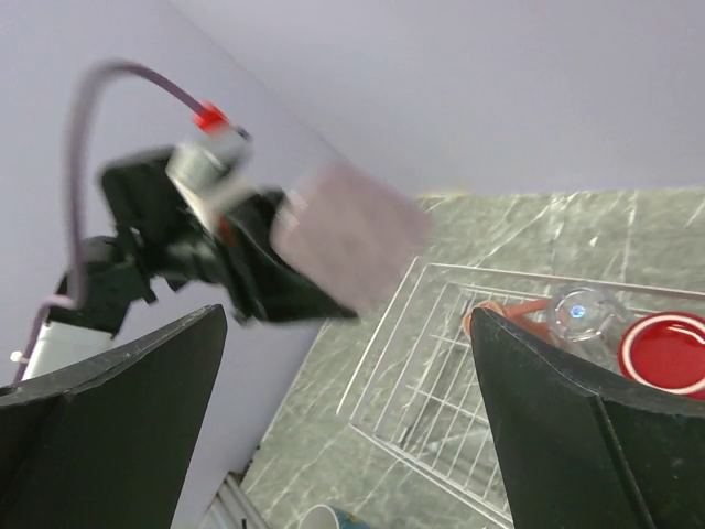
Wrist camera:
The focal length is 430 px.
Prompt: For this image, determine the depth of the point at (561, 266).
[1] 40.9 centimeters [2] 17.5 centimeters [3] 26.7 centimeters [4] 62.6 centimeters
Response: 4

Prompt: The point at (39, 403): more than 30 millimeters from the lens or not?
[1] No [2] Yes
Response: 2

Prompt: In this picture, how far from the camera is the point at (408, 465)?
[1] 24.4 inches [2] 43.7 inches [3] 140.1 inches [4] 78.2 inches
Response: 1

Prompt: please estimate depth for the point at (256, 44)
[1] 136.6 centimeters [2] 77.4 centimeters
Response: 2

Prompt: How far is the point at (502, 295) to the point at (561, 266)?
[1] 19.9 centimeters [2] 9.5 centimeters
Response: 2

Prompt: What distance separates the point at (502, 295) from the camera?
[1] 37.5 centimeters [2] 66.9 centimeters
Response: 2

